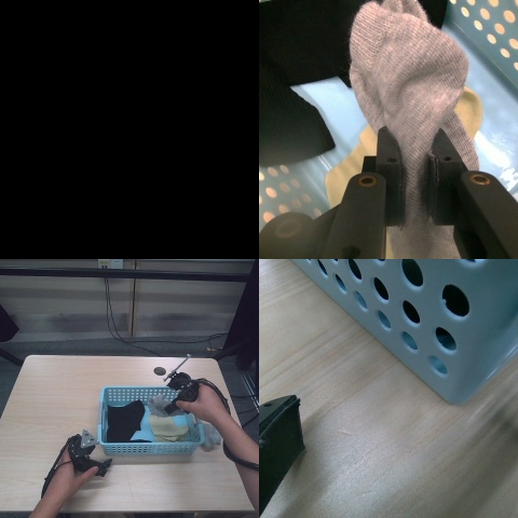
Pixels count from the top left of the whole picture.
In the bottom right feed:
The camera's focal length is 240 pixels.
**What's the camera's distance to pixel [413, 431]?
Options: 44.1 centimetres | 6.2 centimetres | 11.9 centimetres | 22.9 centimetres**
11.9 centimetres

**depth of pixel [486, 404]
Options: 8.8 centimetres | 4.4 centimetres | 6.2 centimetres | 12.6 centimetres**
12.6 centimetres

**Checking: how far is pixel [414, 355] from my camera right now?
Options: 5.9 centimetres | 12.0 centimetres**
12.0 centimetres

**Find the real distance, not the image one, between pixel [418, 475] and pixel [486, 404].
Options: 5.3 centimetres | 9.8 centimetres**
5.3 centimetres

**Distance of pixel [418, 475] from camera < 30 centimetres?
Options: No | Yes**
Yes

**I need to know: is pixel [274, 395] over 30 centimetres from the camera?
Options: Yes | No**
No

